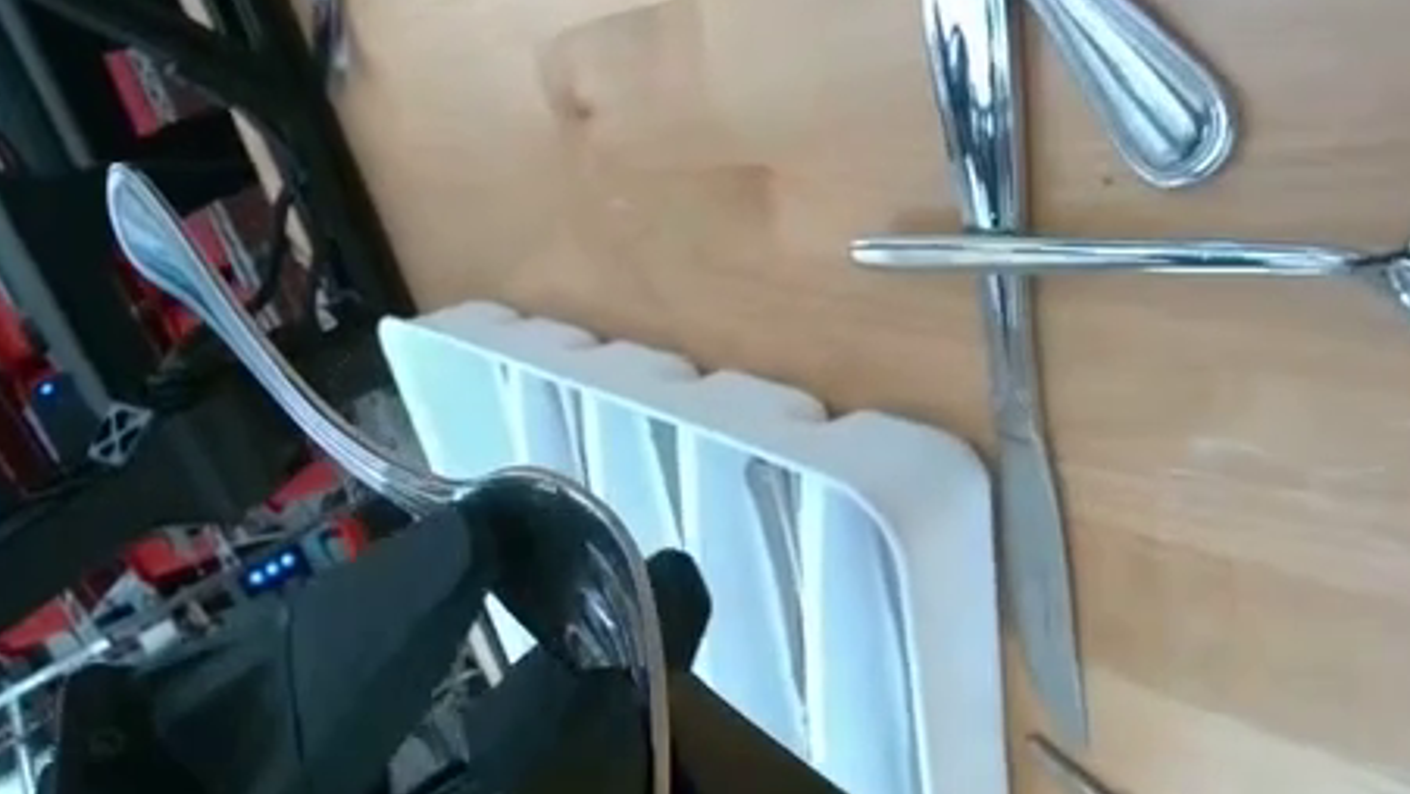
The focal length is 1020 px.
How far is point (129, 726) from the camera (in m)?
0.154
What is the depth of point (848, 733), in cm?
34.0
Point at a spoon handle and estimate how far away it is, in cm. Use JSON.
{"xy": [920, 254], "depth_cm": 24.5}
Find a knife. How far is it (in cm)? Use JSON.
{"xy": [970, 26], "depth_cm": 20.5}
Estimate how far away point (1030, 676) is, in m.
0.299
